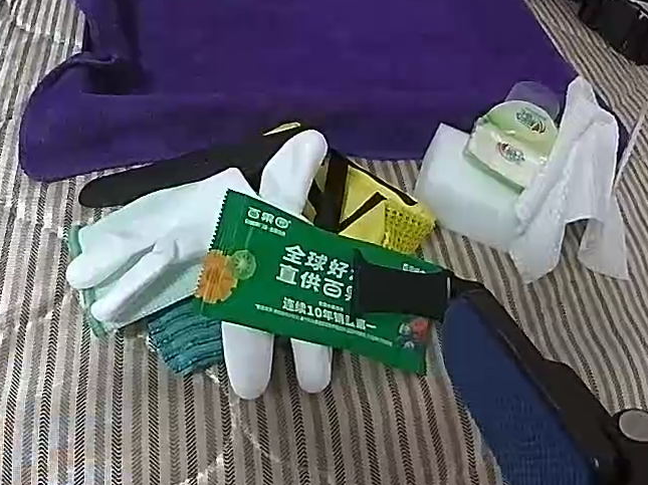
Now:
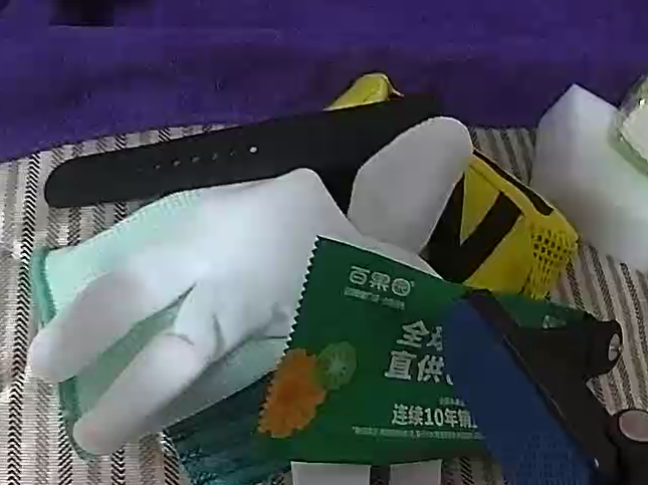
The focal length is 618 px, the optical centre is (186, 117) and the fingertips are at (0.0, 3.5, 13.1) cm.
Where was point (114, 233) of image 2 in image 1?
[118, 213]
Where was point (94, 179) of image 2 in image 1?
[112, 187]
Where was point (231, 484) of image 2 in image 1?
[188, 357]
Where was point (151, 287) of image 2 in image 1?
[141, 235]
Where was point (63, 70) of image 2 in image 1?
[94, 122]
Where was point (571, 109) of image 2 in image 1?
[438, 139]
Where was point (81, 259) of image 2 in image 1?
[97, 229]
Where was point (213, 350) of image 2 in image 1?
[171, 259]
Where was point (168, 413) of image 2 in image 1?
[145, 300]
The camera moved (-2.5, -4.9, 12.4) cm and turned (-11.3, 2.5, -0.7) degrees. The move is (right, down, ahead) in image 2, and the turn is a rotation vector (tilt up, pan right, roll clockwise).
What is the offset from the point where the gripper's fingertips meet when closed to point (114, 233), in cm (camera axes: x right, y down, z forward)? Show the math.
Match in image 1: (118, 213)
Lens distortion: small
Corrected for the turn = (118, 213) rotated by (11.3, -2.5, 0.7) degrees = (91, 90)
Parallax in y = 90 − 233 = -143 px
Pixels from centre = 90 − 117 = -27 px
Depth = (focal length × move down − pixels from centre × move ahead) ÷ parallax = (618 × (-4.9) − (-27) × 12.4) ÷ (-143) = (-3028.2 − (-334.8)) ÷ (-143) = -2693.4 ÷ (-143) = 18.8 cm
Right of the camera = (x − centre x) × depth ÷ focal length = (114 − 186) × 18.8 ÷ 618 = -2.2 cm
Down from the camera = (y − centre y) × depth ÷ focal length = (233 − 117) × 18.8 ÷ 618 = 3.5 cm
Offset = (right, down, depth) − fingertips = (-2.2, 3.5, 18.8) − (0.0, 3.5, 13.1) = (-2.2, 0.0, 5.7) cm
Between the fingers? no
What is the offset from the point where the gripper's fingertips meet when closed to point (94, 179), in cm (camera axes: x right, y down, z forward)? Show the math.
Match in image 1: (112, 187)
Lens distortion: small
Corrected for the turn = (112, 187) rotated by (11.3, -2.5, 0.7) degrees = (85, 64)
Parallax in y = 64 − 179 = -115 px
Pixels from centre = 64 − 117 = -53 px
Depth = (focal length × move down − pixels from centre × move ahead) ÷ parallax = (618 × (-4.9) − (-53) × 12.4) ÷ (-115) = (-3028.2 − (-657.2)) ÷ (-115) = -2371 ÷ (-115) = 20.6 cm
Right of the camera = (x − centre x) × depth ÷ focal length = (94 − 186) × 20.6 ÷ 618 = -3.1 cm
Down from the camera = (y − centre y) × depth ÷ focal length = (179 − 117) × 20.6 ÷ 618 = 2.1 cm
Offset = (right, down, depth) − fingertips = (-3.1, 2.1, 20.6) − (0.0, 3.5, 13.1) = (-3.1, -1.4, 7.5) cm
Between the fingers? no
